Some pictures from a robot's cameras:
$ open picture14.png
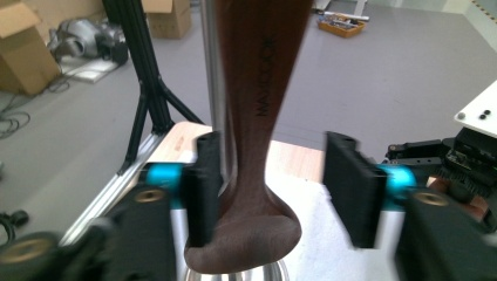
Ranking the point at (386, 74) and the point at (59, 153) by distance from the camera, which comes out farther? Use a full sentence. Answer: When the point at (386, 74) and the point at (59, 153) are compared by camera distance, the farther is the point at (386, 74).
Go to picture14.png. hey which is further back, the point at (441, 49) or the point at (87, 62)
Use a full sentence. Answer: Between the point at (441, 49) and the point at (87, 62), the more distant from the lens is the point at (441, 49).
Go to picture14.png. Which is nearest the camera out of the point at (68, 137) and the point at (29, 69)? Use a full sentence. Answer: Checking the point at (68, 137) against the point at (29, 69), the one with less depth is the point at (68, 137).
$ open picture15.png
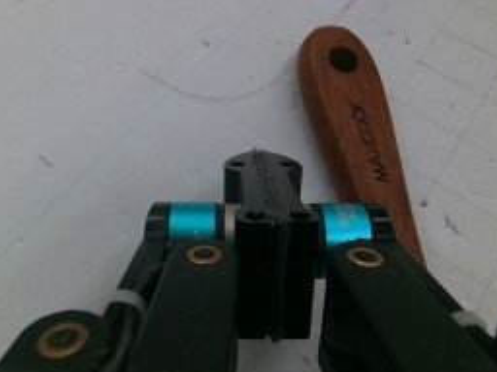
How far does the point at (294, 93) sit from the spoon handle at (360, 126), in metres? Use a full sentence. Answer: The spoon handle at (360, 126) and the point at (294, 93) sit about 0.03 m from each other.
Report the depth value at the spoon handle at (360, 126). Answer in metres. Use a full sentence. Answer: The estimated depth of the spoon handle at (360, 126) from the camera is 0.12 m.
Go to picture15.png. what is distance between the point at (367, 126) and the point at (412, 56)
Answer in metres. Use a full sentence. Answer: The real-world distance between the point at (367, 126) and the point at (412, 56) is approximately 0.04 m.
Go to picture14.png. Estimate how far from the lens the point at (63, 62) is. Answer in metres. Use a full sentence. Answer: The point at (63, 62) lies at roughly 1.99 m from the camera.
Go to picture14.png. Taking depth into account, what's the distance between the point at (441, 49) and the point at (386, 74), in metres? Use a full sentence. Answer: The point at (441, 49) and the point at (386, 74) are 0.82 m apart.
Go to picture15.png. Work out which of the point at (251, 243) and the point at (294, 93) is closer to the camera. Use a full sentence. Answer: In the comparison between the point at (251, 243) and the point at (294, 93), the closer to the camera is the point at (251, 243).
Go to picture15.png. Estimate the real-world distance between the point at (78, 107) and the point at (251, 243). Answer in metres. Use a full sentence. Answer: Taking depth into account, the point at (78, 107) and the point at (251, 243) are 0.08 m apart.
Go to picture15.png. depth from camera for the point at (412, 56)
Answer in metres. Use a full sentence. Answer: The estimated depth of the point at (412, 56) from the camera is 0.15 m.
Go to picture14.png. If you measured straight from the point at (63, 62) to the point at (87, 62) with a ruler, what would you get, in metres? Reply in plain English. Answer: Straight-line distance, the point at (63, 62) to the point at (87, 62): 0.18 m.
